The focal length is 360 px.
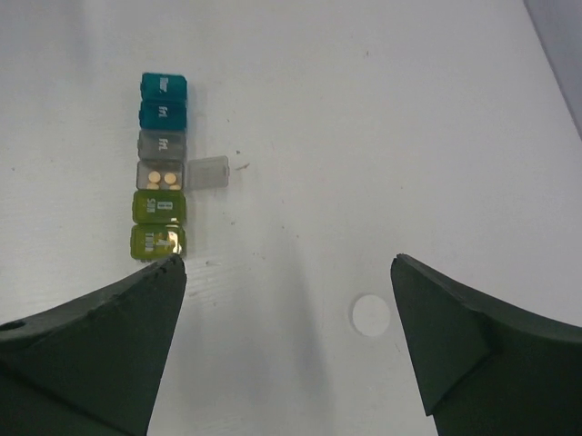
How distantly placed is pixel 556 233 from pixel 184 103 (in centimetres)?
44.8

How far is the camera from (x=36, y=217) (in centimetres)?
29.0

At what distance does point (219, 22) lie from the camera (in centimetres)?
38.0

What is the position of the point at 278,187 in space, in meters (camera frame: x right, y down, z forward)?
(-0.014, -0.033, 0.350)

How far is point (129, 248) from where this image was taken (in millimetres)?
302

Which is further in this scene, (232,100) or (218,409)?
(232,100)

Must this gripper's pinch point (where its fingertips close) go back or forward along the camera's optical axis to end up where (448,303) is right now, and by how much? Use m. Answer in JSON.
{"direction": "back", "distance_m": 0.052}

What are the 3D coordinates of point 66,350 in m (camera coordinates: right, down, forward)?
(-0.046, 0.026, 0.071)

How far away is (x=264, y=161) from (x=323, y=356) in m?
0.194

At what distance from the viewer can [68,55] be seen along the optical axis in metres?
0.330

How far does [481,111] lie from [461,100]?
0.030m

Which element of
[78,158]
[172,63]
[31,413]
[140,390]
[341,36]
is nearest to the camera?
[31,413]

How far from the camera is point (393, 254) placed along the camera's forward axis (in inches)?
14.25

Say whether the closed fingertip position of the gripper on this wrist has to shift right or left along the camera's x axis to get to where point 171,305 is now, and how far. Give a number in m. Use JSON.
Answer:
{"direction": "left", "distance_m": 0.044}

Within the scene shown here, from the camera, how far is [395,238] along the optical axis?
0.367 metres

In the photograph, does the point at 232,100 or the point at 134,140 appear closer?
the point at 134,140

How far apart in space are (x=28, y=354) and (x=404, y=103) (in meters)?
0.428

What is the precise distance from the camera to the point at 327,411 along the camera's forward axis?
0.308 meters

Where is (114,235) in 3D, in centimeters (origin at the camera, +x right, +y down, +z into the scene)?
(-15.3, 1.3, 30.1)

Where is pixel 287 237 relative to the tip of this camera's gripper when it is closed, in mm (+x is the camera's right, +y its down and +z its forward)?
(-3, -1, 190)

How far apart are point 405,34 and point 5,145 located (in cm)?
44.8

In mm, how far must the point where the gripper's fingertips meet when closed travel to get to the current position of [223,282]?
179

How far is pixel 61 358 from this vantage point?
2.75 inches

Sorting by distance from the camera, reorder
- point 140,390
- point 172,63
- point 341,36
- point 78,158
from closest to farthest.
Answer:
1. point 140,390
2. point 78,158
3. point 172,63
4. point 341,36

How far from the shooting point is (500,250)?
397 mm

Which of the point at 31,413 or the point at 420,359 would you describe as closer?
the point at 31,413

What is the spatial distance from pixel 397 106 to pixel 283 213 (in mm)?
195
